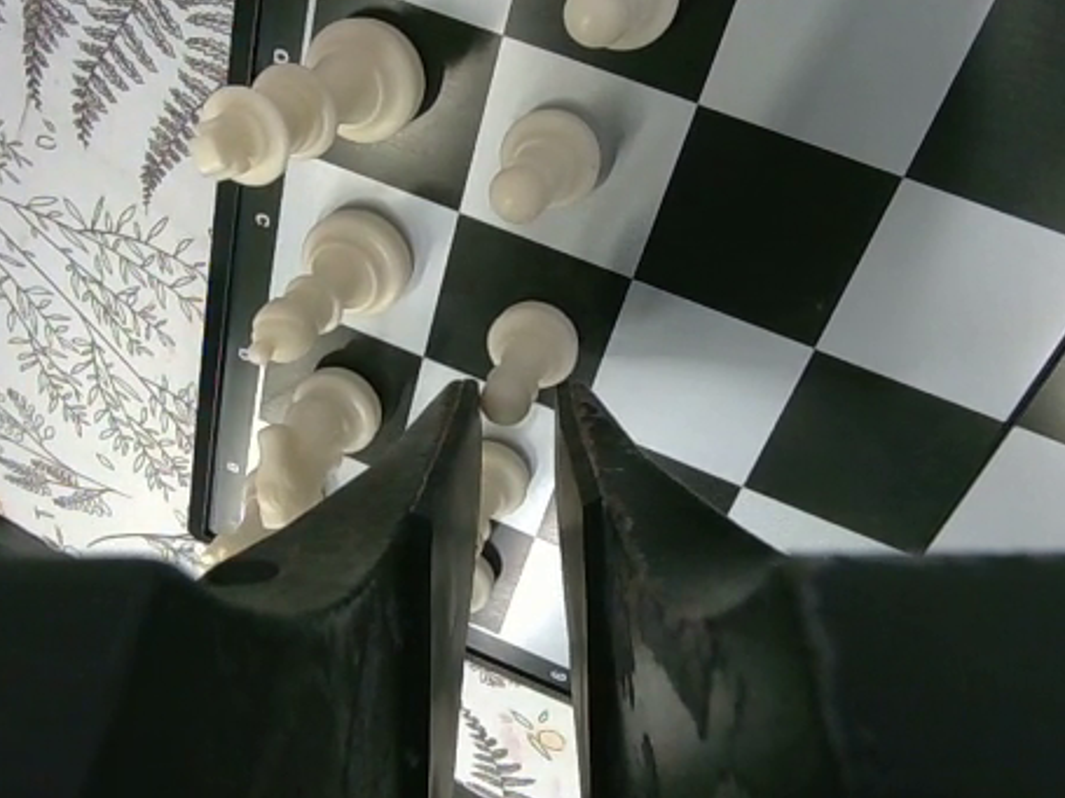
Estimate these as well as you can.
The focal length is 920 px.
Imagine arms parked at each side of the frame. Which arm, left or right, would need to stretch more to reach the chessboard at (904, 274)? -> left
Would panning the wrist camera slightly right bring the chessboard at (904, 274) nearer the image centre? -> yes
